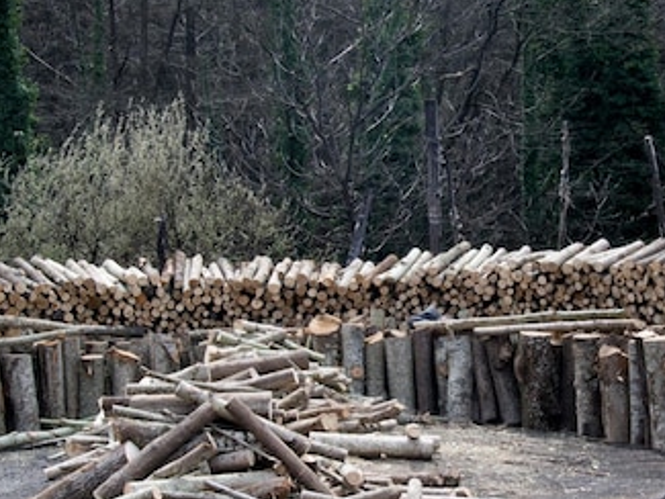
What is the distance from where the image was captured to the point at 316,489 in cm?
1199

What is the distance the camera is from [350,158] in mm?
28142

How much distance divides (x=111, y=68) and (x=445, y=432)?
2338cm

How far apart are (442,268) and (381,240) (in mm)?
10641

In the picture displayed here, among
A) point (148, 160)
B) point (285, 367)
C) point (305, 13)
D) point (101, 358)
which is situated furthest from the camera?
point (305, 13)

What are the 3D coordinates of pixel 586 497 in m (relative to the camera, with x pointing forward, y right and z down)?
(13.14, 2.08, 2.03)

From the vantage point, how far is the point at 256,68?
124 feet

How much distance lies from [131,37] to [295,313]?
2102 cm

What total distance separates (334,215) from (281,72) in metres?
3.89

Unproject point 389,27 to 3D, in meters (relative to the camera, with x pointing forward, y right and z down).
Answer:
(32.26, 1.14, -4.42)

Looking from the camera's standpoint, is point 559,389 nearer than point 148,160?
Yes

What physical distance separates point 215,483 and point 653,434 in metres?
5.53

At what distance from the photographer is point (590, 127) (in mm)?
31944

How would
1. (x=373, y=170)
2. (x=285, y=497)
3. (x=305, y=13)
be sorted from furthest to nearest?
(x=305, y=13)
(x=373, y=170)
(x=285, y=497)

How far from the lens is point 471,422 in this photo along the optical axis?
17.6 meters

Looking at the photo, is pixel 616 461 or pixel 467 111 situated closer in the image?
pixel 616 461

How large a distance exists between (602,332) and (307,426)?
5042 millimetres

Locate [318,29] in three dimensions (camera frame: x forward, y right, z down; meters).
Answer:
(36.45, -0.32, -4.94)

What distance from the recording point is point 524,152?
108 ft

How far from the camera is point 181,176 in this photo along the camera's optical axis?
24.9 metres

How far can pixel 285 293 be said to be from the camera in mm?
19237

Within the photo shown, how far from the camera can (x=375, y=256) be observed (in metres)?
29.8

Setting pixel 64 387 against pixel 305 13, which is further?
pixel 305 13
